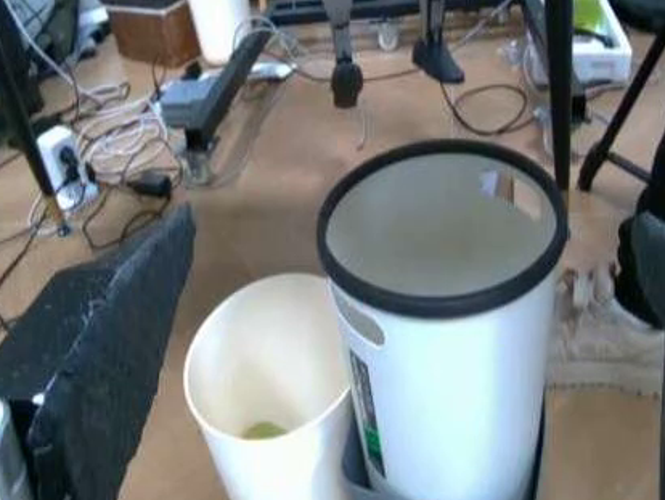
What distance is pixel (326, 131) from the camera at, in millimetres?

About 1576mm

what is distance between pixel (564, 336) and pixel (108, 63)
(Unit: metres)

About 2.07m

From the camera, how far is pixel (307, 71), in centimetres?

About 189cm

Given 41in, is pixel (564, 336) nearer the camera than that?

Yes

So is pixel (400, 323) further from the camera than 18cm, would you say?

Yes

